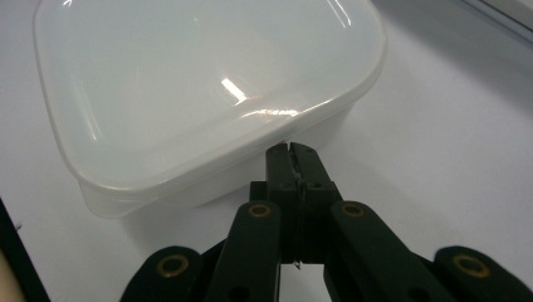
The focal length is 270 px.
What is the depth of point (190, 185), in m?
0.15
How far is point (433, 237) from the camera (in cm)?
13.5
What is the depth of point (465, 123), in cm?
15.3
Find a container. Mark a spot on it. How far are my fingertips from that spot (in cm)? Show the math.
Where the fingertips would meet: pixel (287, 166), depth ≈ 11.2 cm
Container: pixel (201, 95), depth ≈ 16.3 cm
Ahead = object depth - fingertip depth = 16.3 - 11.2 = 5.1 cm
Right of the fingertips ≈ -4.7 cm
Down from the fingertips ≈ -4.0 cm
Total distance = sqrt(ahead^2 + right^2 + down^2) = sqrt(5.1^2 + (-4.7)^2 + (-4.0)^2) = 8.0 cm
